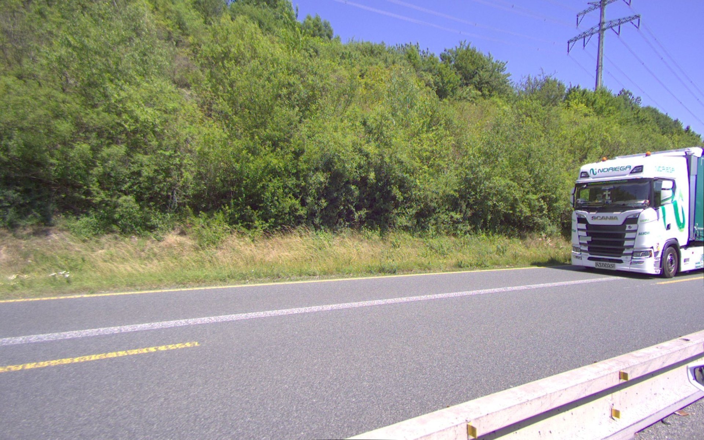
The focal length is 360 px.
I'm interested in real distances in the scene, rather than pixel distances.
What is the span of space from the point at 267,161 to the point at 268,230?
93.5 inches

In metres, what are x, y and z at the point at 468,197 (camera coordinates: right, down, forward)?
(5.34, -1.14, 16.94)

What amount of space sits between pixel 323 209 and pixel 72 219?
25.0ft

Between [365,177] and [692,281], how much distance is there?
1049cm

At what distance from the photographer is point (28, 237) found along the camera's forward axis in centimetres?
917

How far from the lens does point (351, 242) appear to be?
43.4 feet

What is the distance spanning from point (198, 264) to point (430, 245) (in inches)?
345

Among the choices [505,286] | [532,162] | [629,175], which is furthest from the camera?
[532,162]

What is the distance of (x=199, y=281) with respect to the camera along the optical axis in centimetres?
837

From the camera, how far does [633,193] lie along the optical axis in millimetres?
12945

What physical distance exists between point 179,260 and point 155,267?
96 cm

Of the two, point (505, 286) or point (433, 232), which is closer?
point (505, 286)

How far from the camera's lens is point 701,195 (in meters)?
12.7

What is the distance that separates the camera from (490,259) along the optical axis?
13.8m

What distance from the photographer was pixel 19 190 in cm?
993

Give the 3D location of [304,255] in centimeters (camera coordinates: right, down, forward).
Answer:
(-159, 100, 1139)

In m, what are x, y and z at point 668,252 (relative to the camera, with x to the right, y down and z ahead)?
(10.15, 0.93, 11.66)

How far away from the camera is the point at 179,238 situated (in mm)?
10517

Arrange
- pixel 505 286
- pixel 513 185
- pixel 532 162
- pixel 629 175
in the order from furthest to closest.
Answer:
pixel 532 162 → pixel 513 185 → pixel 629 175 → pixel 505 286

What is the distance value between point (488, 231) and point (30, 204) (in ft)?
57.1

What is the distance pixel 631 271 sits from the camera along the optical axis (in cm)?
1175

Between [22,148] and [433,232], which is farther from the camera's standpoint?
[433,232]

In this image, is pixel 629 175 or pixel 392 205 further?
pixel 392 205
